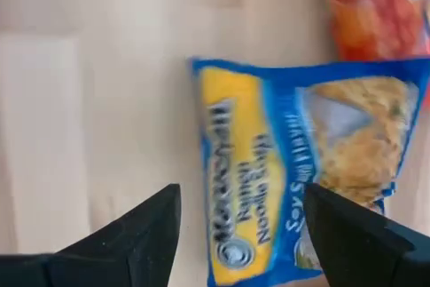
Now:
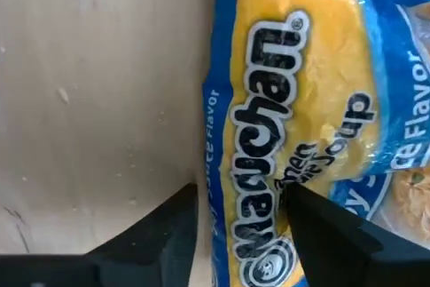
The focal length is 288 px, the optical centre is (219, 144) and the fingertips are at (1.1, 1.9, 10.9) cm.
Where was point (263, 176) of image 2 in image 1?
[226, 187]
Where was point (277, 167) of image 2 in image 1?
[232, 180]
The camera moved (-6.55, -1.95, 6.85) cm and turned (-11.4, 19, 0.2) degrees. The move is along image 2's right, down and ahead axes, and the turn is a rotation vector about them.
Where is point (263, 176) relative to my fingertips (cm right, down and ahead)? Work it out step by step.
Match in image 1: (226, 187)
Lens distortion: small
Corrected for the turn = (226, 187) rotated by (11.4, -19, -0.2) degrees = (128, 130)
Disparity in x = 128 - 263 = -135 px
Pixels from centre = 128 - 219 = -91 px
Depth = (focal length * move right - pixels from centre * move ahead) / disparity = (288 * (-6.55) - (-91) * 6.85) / (-135) = (-1886.4 - (-623.35)) / (-135) = -1263.05 / (-135) = 9.4 cm
Right of the camera = (x - centre x) * depth / focal length = (263 - 219) * 9.4 / 288 = 1.4 cm
Down from the camera = (y - centre y) * depth / focal length = (176 - 144) * 9.4 / 288 = 1.0 cm
From the fingertips = (right, down, depth) - fingertips = (1.4, 1.0, 9.4) - (1.1, 1.9, 10.9) = (0.3, -0.9, -1.5) cm
Would the fingertips close on that exact spot? maybe
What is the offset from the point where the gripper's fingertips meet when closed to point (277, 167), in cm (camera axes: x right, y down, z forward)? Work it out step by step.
Match in image 1: (232, 180)
Lens distortion: small
Corrected for the turn = (232, 180) rotated by (11.4, -19, -0.2) degrees = (134, 122)
Disparity in x = 134 - 277 = -143 px
Pixels from centre = 134 - 219 = -85 px
Depth = (focal length * move right - pixels from centre * move ahead) / disparity = (288 * (-6.55) - (-85) * 6.85) / (-143) = (-1886.4 - (-582.25)) / (-143) = -1304.15 / (-143) = 9.1 cm
Right of the camera = (x - centre x) * depth / focal length = (277 - 219) * 9.1 / 288 = 1.8 cm
Down from the camera = (y - centre y) * depth / focal length = (167 - 144) * 9.1 / 288 = 0.7 cm
From the fingertips = (right, down, depth) - fingertips = (1.8, 0.7, 9.1) - (1.1, 1.9, 10.9) = (0.7, -1.2, -1.8) cm
Would the fingertips close on that exact spot? maybe
